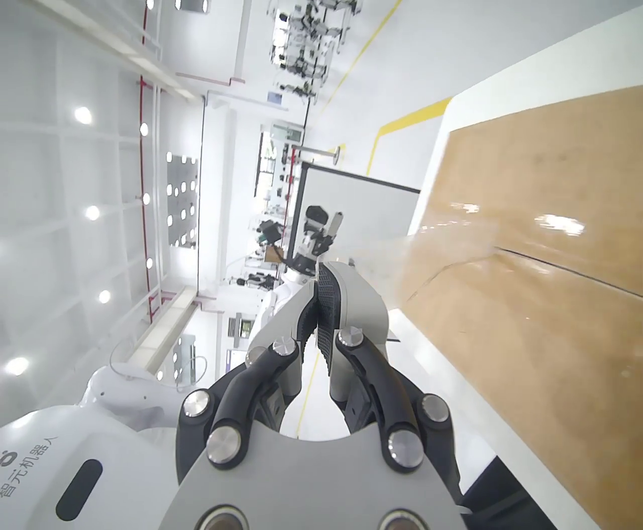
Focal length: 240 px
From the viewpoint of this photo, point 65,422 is 30.2 cm away.
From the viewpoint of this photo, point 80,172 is 372.2 cm away.
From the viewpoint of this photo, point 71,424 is 30.3 cm away.
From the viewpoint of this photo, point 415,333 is 55.0 cm away.
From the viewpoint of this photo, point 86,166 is 379.7 cm away.
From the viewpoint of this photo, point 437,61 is 156.8 cm away.
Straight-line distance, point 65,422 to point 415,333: 61.0 cm.
